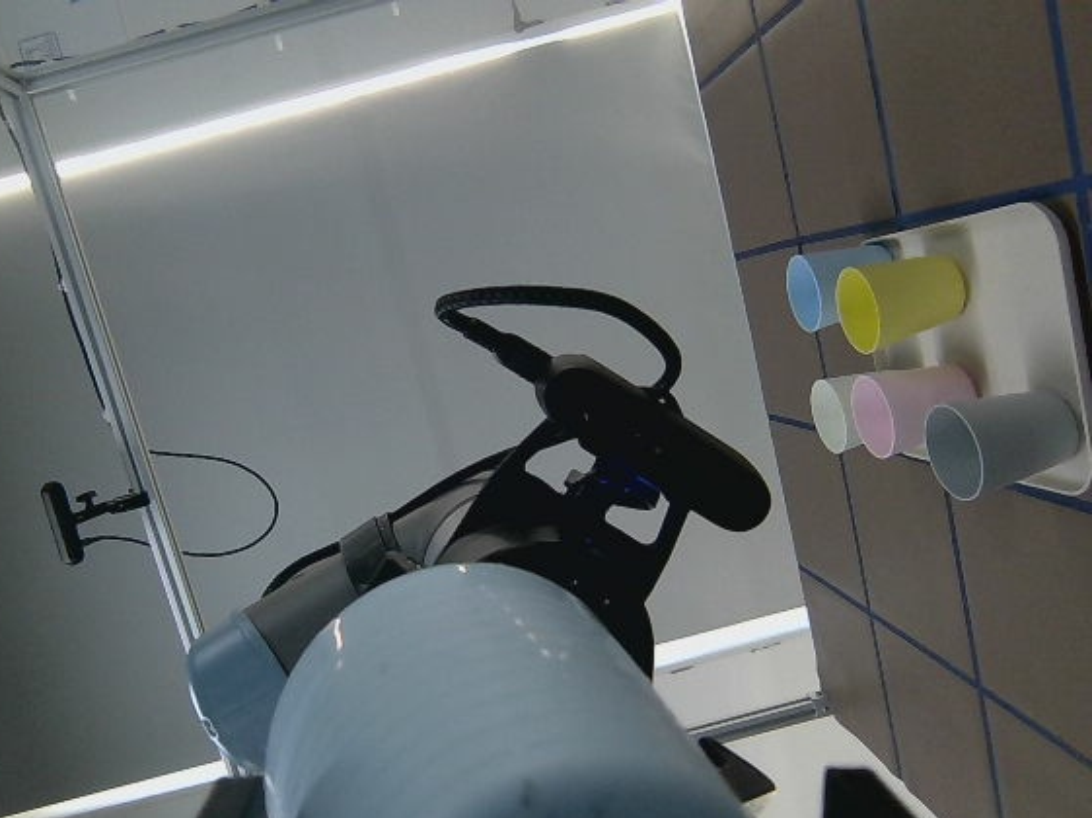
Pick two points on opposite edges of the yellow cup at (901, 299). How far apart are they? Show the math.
True size ≈ 6.5 cm
Edge pixels: (887, 264), (916, 334)
Apparent size = √((916 − 887)² + (334 − 264)²) = 76 px
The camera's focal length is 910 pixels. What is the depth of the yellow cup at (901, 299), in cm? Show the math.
Distance = focal length × true size / apparent size = 910 × 6.5 / 76 = 77.8 cm
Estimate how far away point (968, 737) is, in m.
0.970
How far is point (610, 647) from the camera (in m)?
0.171
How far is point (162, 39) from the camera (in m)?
1.264
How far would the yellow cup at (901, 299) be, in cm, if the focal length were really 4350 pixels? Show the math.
Distance = focal length × true size / apparent size = 4350 × 6.5 / 76 = 372.0 cm
